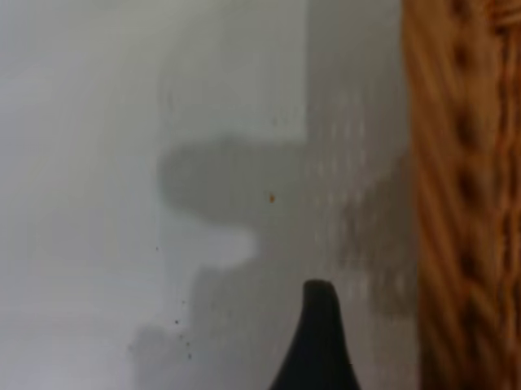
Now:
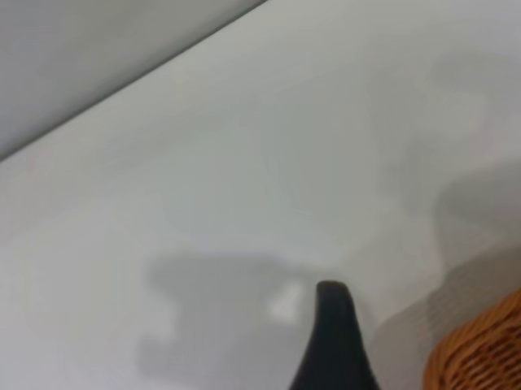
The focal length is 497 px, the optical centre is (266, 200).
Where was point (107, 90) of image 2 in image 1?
out of view
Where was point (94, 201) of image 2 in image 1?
out of view
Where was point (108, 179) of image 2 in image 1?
out of view
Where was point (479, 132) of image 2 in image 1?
out of view
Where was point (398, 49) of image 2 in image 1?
out of view
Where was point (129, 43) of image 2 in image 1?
out of view
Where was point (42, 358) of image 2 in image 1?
out of view
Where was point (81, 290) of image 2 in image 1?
out of view
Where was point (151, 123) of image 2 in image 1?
out of view
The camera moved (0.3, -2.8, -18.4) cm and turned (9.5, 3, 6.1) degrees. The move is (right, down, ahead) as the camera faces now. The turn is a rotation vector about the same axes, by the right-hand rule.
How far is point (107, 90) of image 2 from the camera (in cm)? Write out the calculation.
Same point in image 1: out of view, so can't triangulate
Depth ~ 40.0 cm
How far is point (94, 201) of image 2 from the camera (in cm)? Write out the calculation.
Same point in image 1: out of view, so can't triangulate
Depth ~ 37.5 cm
